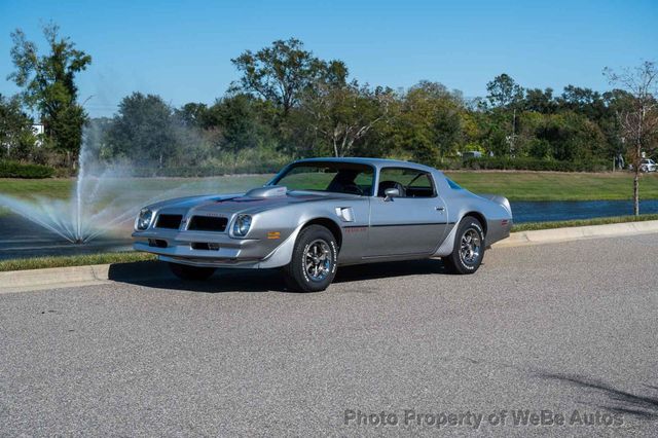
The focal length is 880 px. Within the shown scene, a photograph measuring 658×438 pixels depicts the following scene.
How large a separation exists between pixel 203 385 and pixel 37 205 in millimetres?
25538

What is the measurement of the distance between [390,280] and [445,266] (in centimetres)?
101

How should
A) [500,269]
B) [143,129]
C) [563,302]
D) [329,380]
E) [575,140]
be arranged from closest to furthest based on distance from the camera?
[329,380], [563,302], [500,269], [143,129], [575,140]

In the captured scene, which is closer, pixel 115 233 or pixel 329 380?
pixel 329 380

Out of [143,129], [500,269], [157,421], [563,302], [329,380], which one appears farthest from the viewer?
[143,129]

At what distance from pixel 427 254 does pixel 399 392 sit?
5592 millimetres

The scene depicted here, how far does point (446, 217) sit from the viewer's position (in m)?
11.3

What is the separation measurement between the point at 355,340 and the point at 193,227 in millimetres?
2956

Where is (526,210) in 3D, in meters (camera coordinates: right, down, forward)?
(7.08, -0.31, 31.59)

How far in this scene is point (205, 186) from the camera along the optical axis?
1428 inches

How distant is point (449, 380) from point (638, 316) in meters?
3.57

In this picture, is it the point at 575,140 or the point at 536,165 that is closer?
the point at 536,165

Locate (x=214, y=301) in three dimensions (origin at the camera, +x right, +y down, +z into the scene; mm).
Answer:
(-1169, 844, 9008)

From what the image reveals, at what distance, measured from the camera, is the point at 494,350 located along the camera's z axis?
7027 mm

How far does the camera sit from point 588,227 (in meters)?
17.9

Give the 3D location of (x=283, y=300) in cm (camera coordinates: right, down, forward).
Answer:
(-47, 85, 916)

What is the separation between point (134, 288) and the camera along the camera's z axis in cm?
977

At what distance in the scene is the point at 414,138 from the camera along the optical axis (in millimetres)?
58969

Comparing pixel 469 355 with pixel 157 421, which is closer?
pixel 157 421

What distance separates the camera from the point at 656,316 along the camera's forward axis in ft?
29.0

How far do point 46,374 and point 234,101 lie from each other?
53.8 m

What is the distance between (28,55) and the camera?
48.2m

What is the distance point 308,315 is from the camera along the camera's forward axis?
8352 mm
